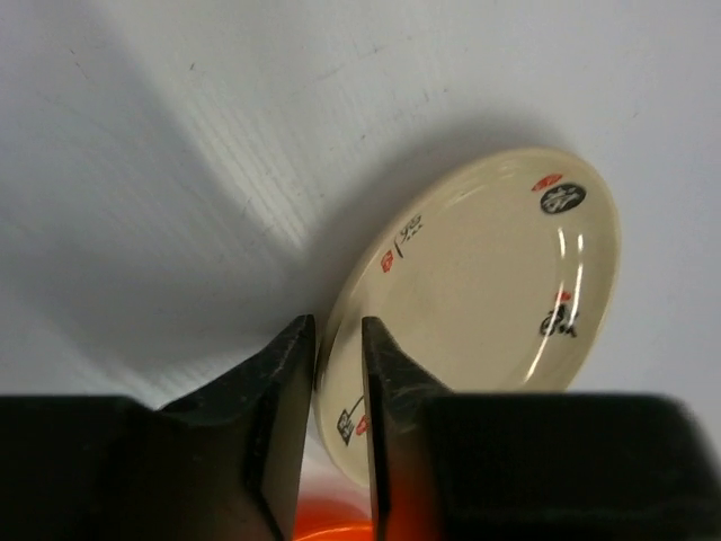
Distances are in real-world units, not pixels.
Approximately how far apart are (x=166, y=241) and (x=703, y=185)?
279 millimetres

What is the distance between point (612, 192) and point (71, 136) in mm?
212

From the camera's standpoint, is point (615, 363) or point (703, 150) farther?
point (615, 363)

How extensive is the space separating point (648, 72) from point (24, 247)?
230 mm

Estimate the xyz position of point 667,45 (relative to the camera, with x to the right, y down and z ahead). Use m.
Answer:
(0.132, -0.095, 0.182)

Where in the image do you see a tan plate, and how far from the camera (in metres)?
(484, 283), 0.173 metres

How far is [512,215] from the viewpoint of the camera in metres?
0.16

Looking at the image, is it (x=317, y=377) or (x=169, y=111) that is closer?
(x=169, y=111)

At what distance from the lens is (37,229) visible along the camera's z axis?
3.98 inches

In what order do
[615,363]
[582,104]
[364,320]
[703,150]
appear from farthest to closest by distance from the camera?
[615,363] > [703,150] > [582,104] > [364,320]

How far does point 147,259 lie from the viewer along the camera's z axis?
4.54 inches

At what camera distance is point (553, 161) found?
0.15 metres

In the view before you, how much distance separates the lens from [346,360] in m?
0.15

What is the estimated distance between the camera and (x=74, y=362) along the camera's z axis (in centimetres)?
11.6

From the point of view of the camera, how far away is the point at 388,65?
12.7 centimetres

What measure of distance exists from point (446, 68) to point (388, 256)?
0.06m

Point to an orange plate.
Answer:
[327, 532]

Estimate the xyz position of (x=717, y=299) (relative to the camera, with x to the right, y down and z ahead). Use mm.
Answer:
(267, 18, 319)

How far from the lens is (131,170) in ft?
0.35
